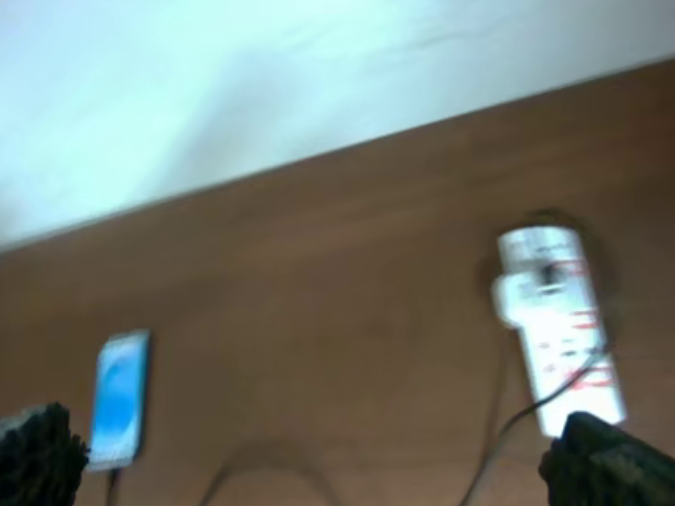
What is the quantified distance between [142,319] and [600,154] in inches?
24.15

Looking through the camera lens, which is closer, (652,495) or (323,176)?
(652,495)

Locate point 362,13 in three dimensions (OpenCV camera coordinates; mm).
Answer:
(26, -248, 524)

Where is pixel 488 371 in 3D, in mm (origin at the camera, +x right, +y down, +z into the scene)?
(153, 120, 525)

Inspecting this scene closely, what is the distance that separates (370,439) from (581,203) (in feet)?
1.12

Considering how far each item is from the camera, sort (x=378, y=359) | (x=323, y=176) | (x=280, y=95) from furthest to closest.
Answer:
(x=323, y=176) → (x=280, y=95) → (x=378, y=359)

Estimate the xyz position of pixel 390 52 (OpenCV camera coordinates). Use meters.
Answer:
(0.060, -0.226, 0.573)

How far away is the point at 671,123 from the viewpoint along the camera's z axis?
573 millimetres

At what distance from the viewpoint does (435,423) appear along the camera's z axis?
520 millimetres

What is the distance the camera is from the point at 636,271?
52.0 cm

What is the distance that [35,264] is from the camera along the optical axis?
2.695 ft

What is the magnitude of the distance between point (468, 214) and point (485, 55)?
7.20 inches

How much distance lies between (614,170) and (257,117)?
42.2cm

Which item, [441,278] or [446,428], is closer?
[446,428]

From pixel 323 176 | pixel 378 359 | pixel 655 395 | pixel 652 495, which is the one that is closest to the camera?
pixel 652 495

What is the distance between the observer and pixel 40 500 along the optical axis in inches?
3.26

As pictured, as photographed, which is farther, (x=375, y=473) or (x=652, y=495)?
(x=375, y=473)

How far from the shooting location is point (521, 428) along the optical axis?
1.622 ft

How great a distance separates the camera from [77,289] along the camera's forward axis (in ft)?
2.51

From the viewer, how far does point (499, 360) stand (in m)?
0.53

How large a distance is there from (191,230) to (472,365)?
0.44 m

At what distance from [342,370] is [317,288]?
0.11 metres

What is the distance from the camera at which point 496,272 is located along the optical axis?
1.855 feet
